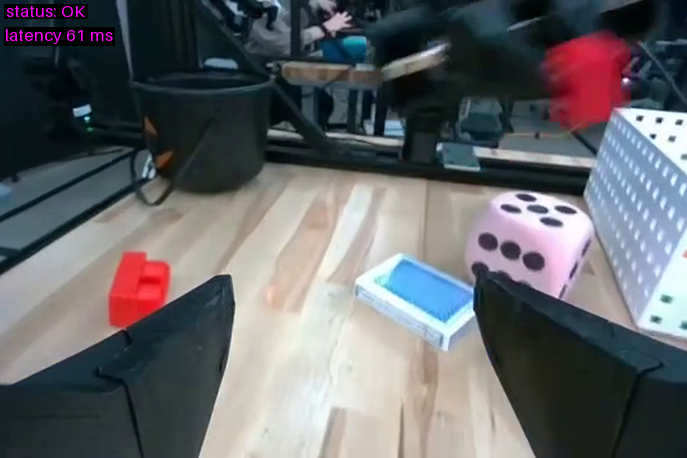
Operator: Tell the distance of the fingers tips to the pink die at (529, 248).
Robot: ~25.7 cm.
